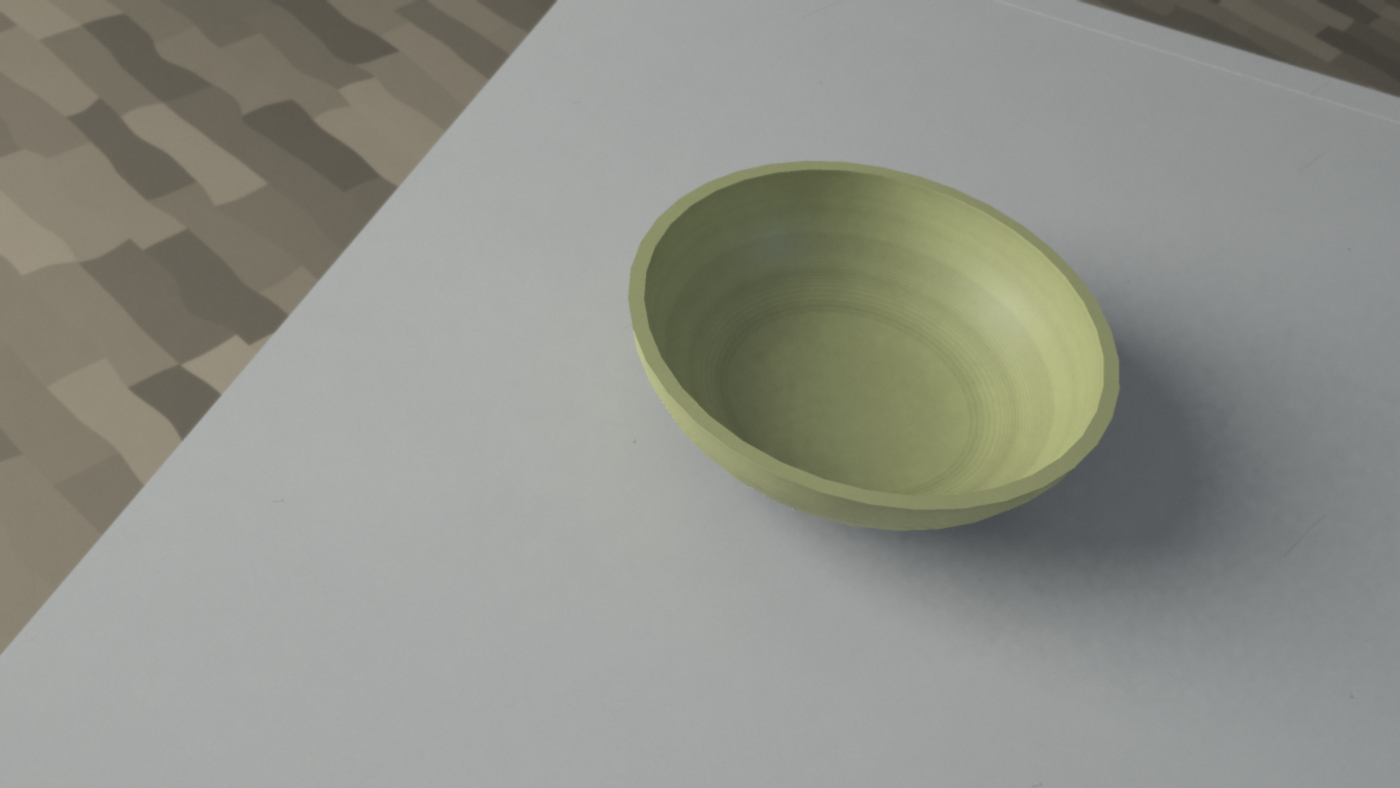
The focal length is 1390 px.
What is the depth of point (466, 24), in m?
1.272
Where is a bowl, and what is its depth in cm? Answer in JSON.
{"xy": [870, 344], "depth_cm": 29.3}
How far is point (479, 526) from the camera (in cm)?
25.1
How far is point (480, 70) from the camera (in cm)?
122.5
